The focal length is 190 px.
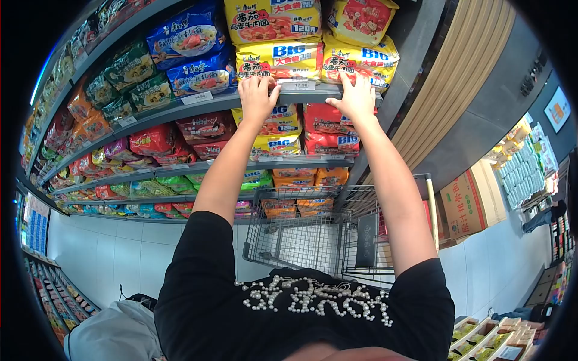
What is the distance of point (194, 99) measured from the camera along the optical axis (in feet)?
1.377

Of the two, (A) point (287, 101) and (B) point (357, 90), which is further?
(A) point (287, 101)

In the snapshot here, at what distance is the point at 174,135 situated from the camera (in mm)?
613

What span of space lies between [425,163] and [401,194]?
58.8 centimetres

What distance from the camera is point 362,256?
88.7 centimetres

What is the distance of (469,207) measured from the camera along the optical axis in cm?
73.9

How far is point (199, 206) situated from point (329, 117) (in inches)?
18.11

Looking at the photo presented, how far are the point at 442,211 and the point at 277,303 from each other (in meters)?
1.363

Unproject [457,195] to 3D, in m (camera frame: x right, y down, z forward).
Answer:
(1.008, 0.007, 0.845)

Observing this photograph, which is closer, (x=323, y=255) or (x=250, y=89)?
(x=250, y=89)

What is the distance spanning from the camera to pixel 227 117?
0.596m

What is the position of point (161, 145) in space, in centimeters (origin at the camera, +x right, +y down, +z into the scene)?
(-51.8, -18.4, 54.3)

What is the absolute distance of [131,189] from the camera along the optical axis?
3.097 feet

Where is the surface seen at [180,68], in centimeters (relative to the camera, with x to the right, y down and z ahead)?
(-29.3, -31.2, 30.6)

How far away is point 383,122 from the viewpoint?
0.555m

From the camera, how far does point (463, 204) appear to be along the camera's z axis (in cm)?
79.5

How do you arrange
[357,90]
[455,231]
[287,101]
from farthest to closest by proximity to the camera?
[455,231]
[287,101]
[357,90]

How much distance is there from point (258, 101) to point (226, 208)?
266 millimetres

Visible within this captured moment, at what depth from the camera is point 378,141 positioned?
33.5cm

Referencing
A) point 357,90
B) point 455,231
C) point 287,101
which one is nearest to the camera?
point 357,90

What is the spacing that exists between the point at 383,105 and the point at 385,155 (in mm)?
311

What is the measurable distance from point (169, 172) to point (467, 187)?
168.8 cm
